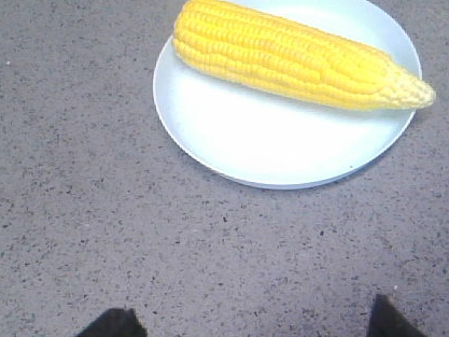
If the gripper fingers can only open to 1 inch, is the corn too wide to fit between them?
Yep

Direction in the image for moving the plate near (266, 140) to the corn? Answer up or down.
Up

